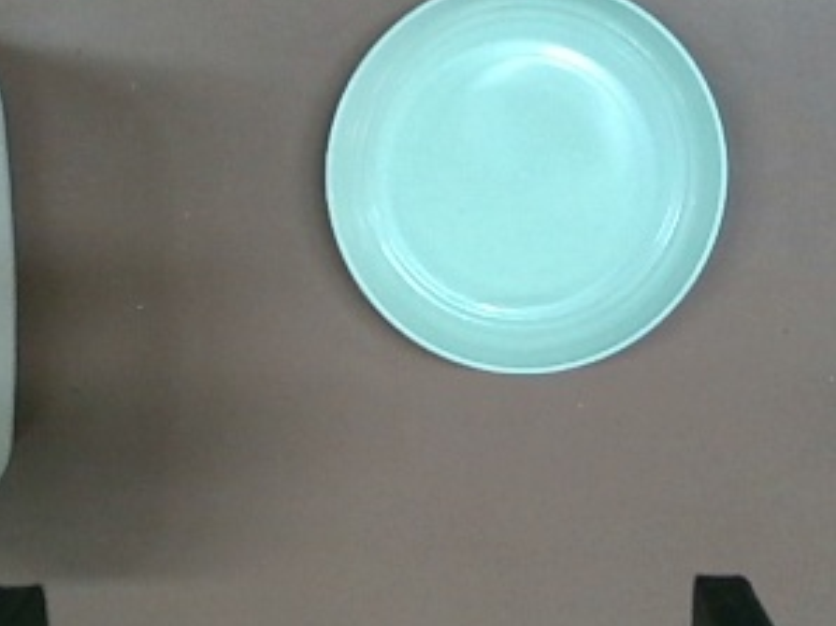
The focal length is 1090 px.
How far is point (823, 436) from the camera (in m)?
0.583
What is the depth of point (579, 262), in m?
0.561
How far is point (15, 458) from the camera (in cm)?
57.2
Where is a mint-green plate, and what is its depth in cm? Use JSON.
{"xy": [528, 138], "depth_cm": 55.4}
